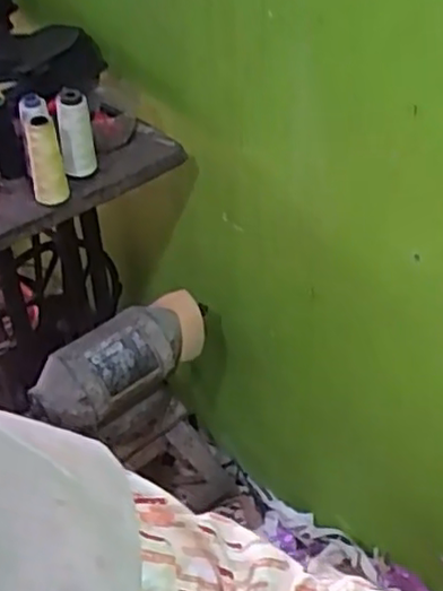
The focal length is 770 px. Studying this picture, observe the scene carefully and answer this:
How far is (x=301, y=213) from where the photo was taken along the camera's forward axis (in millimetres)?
1151

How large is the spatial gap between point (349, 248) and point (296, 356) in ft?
0.862

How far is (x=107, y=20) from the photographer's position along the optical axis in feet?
4.067

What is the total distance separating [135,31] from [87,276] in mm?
455

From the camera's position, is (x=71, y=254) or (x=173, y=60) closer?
(x=173, y=60)

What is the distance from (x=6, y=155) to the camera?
111.6 cm

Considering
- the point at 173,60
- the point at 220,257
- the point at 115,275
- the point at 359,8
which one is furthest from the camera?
the point at 115,275

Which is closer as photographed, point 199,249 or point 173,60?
point 173,60

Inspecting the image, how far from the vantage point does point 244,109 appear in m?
1.116

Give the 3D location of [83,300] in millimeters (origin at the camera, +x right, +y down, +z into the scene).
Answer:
(-265, 9, 1460)

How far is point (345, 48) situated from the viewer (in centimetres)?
96.7

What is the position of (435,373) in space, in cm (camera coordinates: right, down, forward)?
(29.2, 10.7, 104.9)

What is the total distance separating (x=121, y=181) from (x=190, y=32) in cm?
22.7

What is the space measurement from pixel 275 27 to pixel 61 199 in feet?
1.176

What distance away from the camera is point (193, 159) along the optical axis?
1.215 meters

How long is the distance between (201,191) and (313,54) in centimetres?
31.7

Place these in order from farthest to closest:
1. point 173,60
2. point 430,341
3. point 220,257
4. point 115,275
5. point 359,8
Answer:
point 115,275 > point 220,257 > point 173,60 > point 430,341 > point 359,8

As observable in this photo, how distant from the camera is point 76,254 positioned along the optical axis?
1400mm

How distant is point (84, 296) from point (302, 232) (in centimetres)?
49.4

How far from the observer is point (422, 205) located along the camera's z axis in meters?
0.960

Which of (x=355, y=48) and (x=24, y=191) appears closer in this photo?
(x=355, y=48)

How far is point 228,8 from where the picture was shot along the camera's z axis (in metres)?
1.022

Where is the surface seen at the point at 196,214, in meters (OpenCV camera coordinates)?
(-0.042, -0.133, 1.275)
